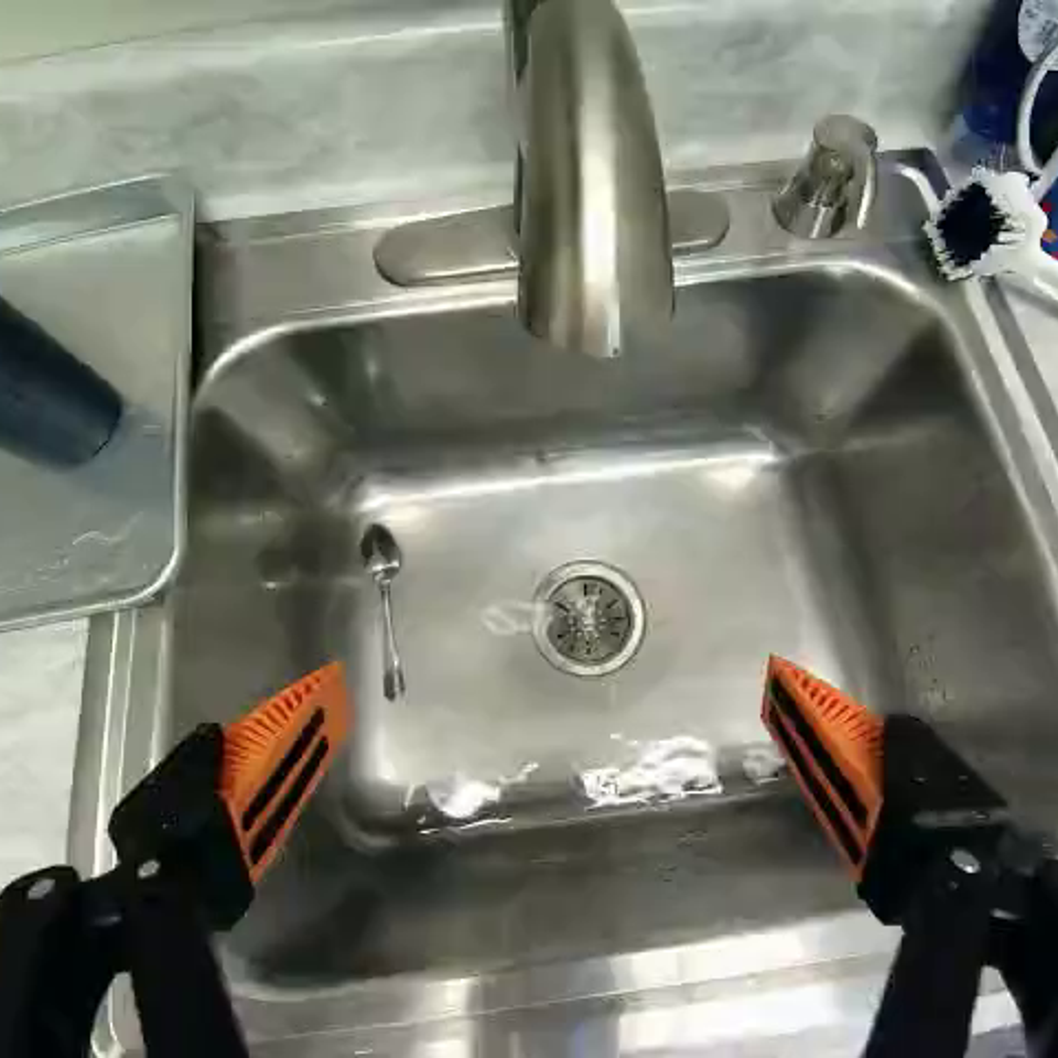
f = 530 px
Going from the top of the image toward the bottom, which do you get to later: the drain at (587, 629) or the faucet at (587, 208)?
the drain
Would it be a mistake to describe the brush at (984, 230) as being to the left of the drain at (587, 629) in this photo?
yes
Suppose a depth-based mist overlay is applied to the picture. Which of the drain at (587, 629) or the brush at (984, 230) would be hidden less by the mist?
the brush
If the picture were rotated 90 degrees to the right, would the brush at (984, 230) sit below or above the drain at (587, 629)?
below
